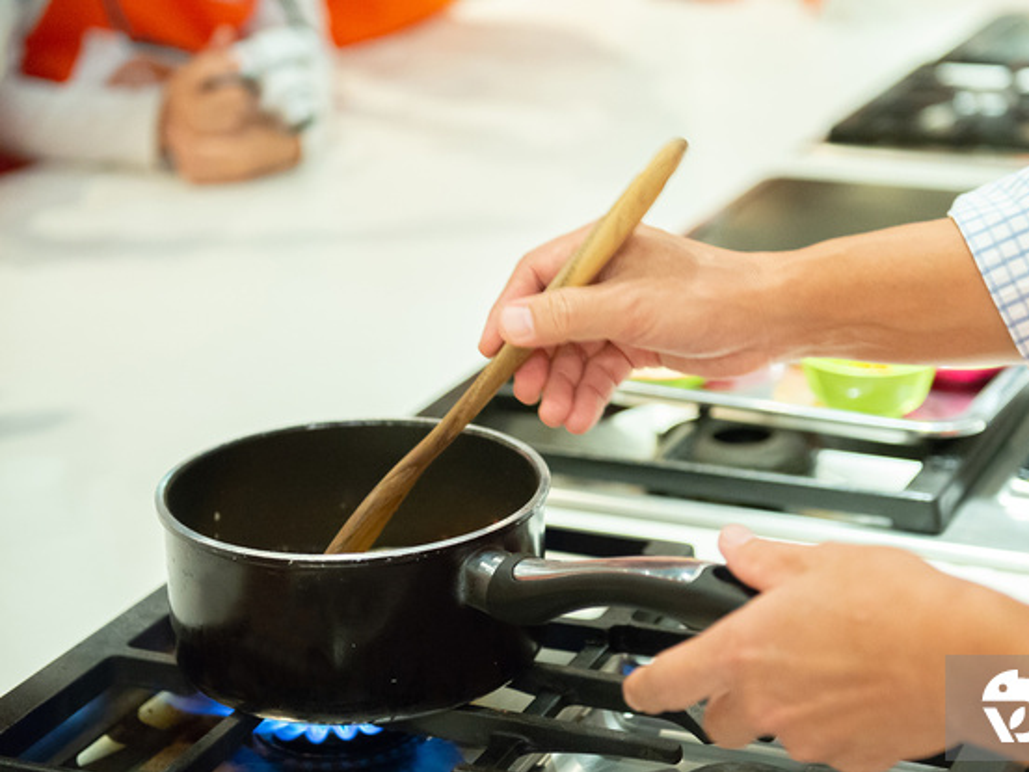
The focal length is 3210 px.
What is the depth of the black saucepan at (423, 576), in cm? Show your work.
Opposite edges: (181, 669), (747, 587)
True size ≈ 24.2 cm
Size in pixels = √((747 − 181)² + (669 − 587)²) = 572 px
Distance = focal length × true size / size in pixels = 3210 × 24.2 / 572 = 135.8 cm
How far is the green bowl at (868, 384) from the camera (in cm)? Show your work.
Opposite edges: (801, 371), (933, 382)
True size ≈ 7.2 cm
Size in pixels = √((933 − 801)² + (382 − 371)²) = 132 px
Distance = focal length × true size / size in pixels = 3210 × 7.2 / 132 = 175.1 cm
